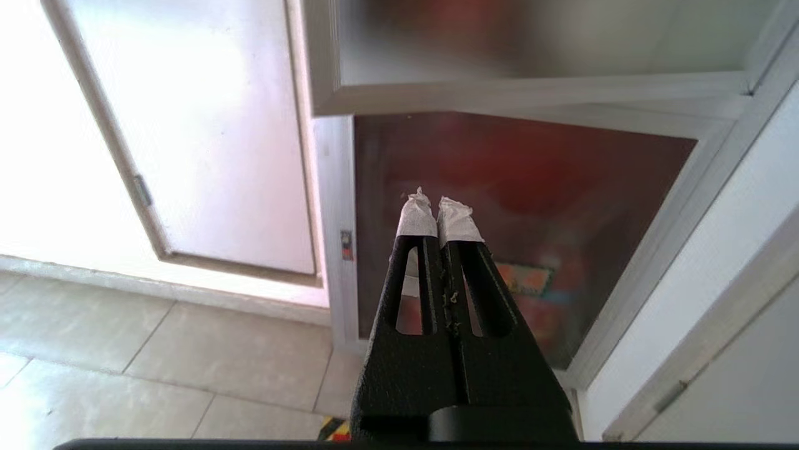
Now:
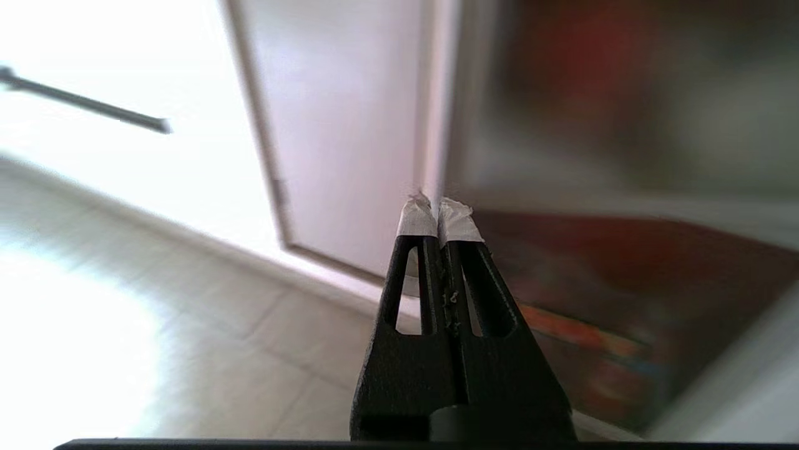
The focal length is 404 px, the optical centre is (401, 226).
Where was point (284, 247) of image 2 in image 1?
[163, 257]
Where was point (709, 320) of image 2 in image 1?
[605, 228]
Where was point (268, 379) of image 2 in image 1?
[159, 412]
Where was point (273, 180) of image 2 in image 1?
[131, 176]
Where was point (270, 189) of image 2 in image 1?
[130, 187]
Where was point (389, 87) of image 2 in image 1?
[254, 41]
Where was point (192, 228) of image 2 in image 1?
[35, 257]
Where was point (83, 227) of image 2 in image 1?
out of view
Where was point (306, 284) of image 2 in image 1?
[195, 297]
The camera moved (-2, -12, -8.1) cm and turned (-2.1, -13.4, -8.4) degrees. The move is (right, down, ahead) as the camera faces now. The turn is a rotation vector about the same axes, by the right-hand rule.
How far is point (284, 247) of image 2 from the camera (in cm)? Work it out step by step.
In image 1: (163, 257)
Lens distortion: small
With the camera's turn undone = (163, 257) rotated by (2.1, 13.4, 8.4) degrees = (276, 215)
Shift in y = 215 - 247 = -32 px
Pixels from centre = 215 - 226 = -11 px
Depth = (focal length · move down - pixels from centre · move ahead) / shift = (404 · (-12) - (-11) · (-8.1)) / (-32) = (-4848 - 89.1) / (-32) = -4937.1 / (-32) = 154.3 cm
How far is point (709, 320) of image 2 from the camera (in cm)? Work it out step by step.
In image 1: (605, 228)
Lens distortion: small
With the camera's turn undone = (605, 228) rotated by (2.1, 13.4, 8.4) degrees = (740, 255)
Shift in y = 255 - 320 = -65 px
Pixels from centre = 255 - 226 = 29 px
Depth = (focal length · move down - pixels from centre · move ahead) / shift = (404 · (-12) - 29 · (-8.1)) / (-65) = (-4848 - (-234.9)) / (-65) = -4613.1 / (-65) = 71.0 cm
